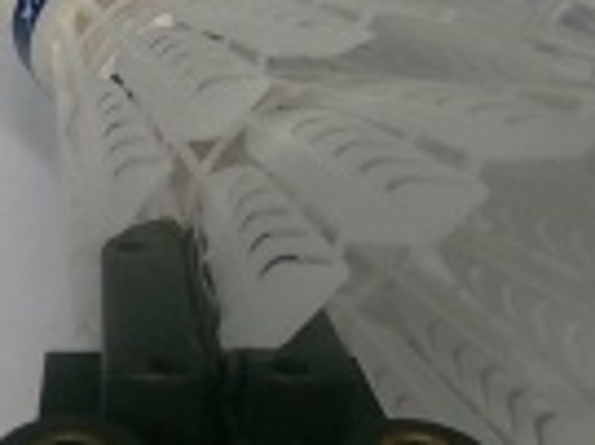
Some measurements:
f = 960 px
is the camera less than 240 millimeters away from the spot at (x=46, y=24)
Yes.
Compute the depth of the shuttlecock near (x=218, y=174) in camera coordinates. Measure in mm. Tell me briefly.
Roughly 101 millimeters from the viewpoint.
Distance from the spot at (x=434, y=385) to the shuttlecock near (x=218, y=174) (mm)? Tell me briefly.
About 34 millimeters.
